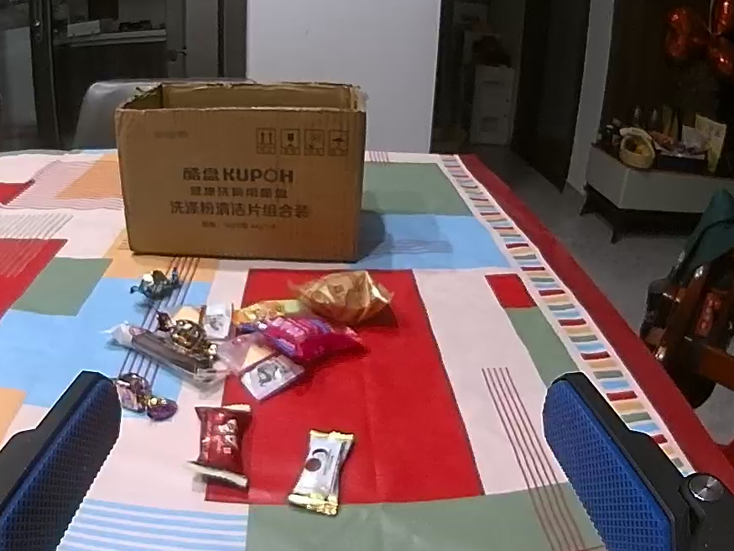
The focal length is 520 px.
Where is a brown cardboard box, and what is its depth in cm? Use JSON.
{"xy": [224, 167], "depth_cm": 46.2}
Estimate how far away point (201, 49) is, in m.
1.656
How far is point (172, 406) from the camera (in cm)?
31.1
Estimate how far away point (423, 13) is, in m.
1.478
